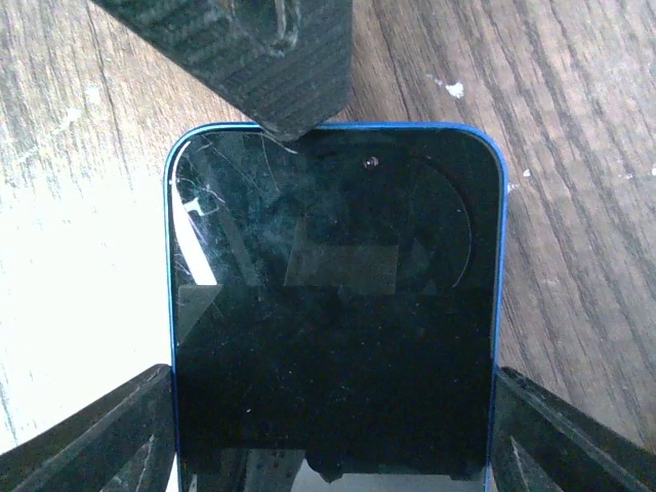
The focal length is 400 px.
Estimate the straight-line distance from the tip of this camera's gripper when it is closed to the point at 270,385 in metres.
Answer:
0.02

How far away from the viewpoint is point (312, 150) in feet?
0.27

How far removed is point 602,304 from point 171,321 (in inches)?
4.73

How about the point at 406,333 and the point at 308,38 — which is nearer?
the point at 308,38

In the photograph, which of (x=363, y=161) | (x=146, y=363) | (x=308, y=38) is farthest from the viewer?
(x=146, y=363)

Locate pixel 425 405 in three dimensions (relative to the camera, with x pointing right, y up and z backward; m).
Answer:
(0.022, -0.035, -0.088)

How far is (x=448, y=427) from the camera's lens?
8.9 cm

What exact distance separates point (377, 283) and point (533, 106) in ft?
0.27

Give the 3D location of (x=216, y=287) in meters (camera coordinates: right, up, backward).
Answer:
(-0.023, -0.009, -0.084)

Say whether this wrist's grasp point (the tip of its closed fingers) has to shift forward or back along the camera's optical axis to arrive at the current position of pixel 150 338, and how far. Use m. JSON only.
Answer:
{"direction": "forward", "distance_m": 0.020}

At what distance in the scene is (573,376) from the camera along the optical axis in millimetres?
117

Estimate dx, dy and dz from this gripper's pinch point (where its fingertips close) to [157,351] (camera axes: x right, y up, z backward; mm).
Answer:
(-50, 4, -20)

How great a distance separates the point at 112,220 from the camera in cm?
11.7

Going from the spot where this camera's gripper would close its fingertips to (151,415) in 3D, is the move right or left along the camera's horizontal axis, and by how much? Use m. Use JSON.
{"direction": "left", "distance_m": 0.037}

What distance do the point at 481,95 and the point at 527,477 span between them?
0.334 feet

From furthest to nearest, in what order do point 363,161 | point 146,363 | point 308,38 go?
point 146,363, point 363,161, point 308,38

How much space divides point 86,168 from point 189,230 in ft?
0.19

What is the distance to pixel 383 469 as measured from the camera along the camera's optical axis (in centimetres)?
9.1

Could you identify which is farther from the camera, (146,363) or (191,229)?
(146,363)

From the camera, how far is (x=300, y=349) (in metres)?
0.09

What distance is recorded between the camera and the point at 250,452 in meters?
0.09

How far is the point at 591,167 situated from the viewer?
121 mm

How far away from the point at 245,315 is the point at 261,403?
0.02 meters

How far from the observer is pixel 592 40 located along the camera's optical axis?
0.406 ft

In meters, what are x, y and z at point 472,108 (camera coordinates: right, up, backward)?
(0.045, 0.042, -0.122)

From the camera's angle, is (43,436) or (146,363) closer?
(43,436)

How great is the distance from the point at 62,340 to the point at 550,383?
0.470ft
